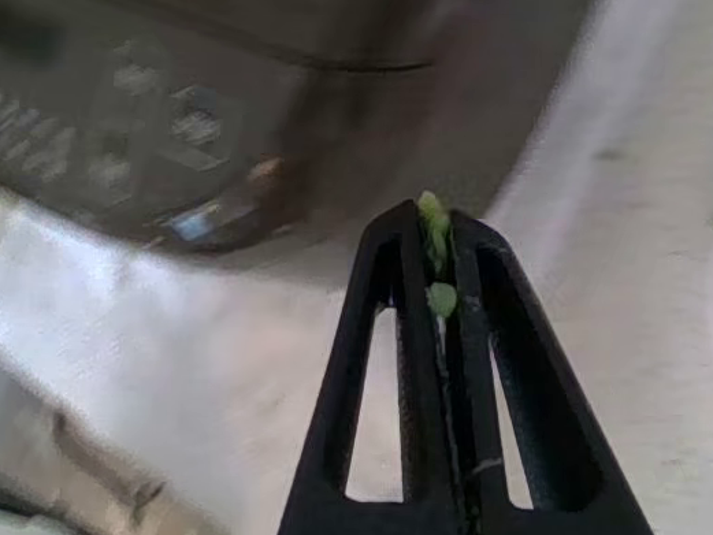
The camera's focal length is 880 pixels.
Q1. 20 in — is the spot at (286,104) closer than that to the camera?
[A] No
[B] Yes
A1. [B]

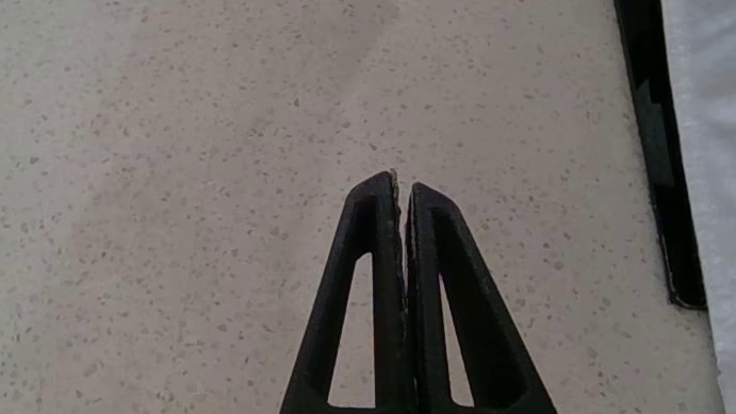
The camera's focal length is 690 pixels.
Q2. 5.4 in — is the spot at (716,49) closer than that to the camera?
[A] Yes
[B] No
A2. [B]

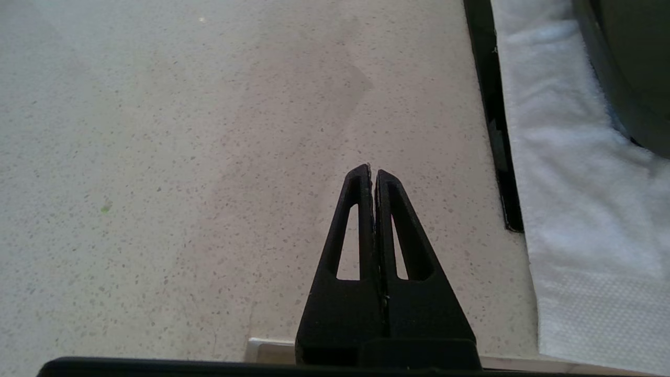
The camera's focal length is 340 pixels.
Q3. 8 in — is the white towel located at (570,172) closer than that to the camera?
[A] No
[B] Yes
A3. [A]

